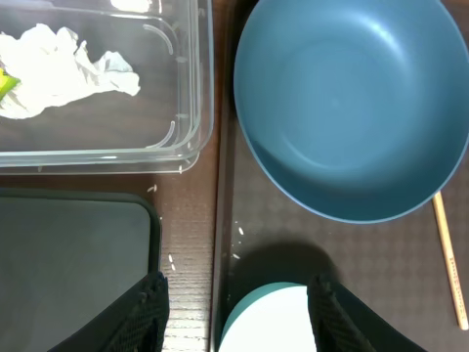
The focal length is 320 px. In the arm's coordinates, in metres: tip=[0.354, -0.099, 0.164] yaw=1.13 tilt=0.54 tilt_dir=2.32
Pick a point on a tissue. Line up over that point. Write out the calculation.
Tissue: pixel (44, 59)
Spot straight below the gripper: (190, 224)
Gap right in the image ~ -0.100 m
Gap up in the image ~ 0.113 m
Image right, in the arm's axes = (cos(yaw), sin(yaw)) = (cos(1.13), sin(1.13)) = (0.427, 0.904)
Image up, in the arm's axes = (-sin(yaw), cos(yaw)) = (-0.904, 0.427)
Move = gap right * image right + gap up * image up = -0.100 * (0.427, 0.904) + 0.113 * (-0.904, 0.427) = (-0.145, -0.042) m
Goal = tip + move = (0.354, -0.099) + (-0.145, -0.042) = (0.209, -0.141) m
Length of the move = sqrt((-0.145)**2 + (-0.042)**2) = 0.151 m
Lined up to begin with (within 0.02 m)? 0.151 >= 0.02, so no
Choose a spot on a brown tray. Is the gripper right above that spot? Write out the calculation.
Brown tray: pixel (383, 257)
Spot straight below the gripper: (190, 224)
Gap right in the image ~ 0.180 m
Gap up in the image ~ -0.032 m
Image right, in the arm's axes = (cos(yaw), sin(yaw)) = (cos(1.13), sin(1.13)) = (0.427, 0.904)
Image up, in the arm's axes = (-sin(yaw), cos(yaw)) = (-0.904, 0.427)
Move = gap right * image right + gap up * image up = 0.180 * (0.427, 0.904) + (-0.032) * (-0.904, 0.427) = (0.106, 0.149) m
Goal = tip + move = (0.354, -0.099) + (0.106, 0.149) = (0.460, 0.050) m
Length of the move = sqrt(0.106**2 + 0.149**2) = 0.183 m
Lined up (within 0.02 m)? 0.183 >= 0.02, so no
